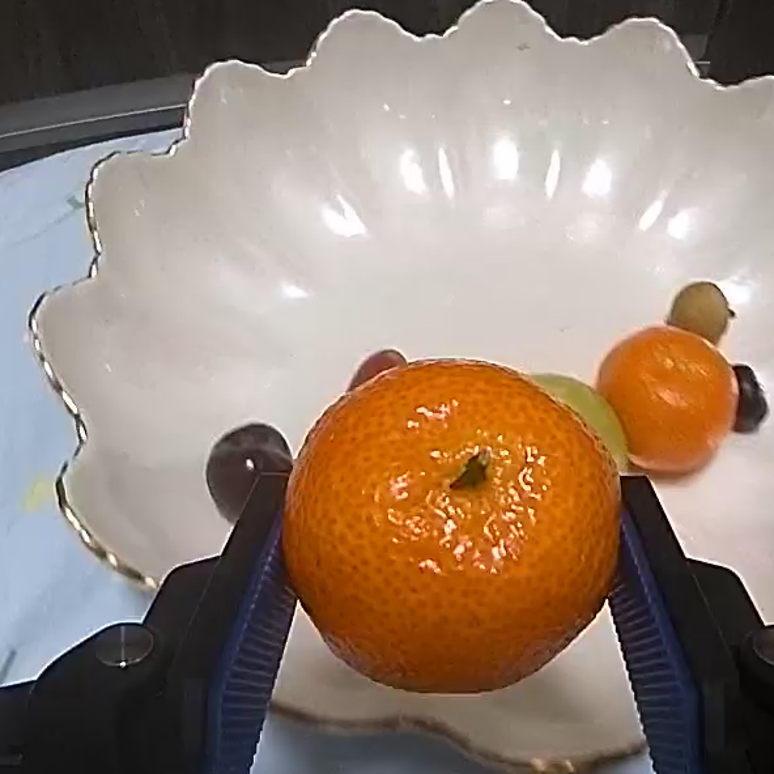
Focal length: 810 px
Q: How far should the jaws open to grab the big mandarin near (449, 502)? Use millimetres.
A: approx. 44 millimetres
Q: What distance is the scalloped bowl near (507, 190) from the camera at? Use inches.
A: approx. 12.9 inches
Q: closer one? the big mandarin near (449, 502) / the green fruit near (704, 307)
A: the big mandarin
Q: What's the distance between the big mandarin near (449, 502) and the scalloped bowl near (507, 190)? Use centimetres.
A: approx. 24.6 centimetres
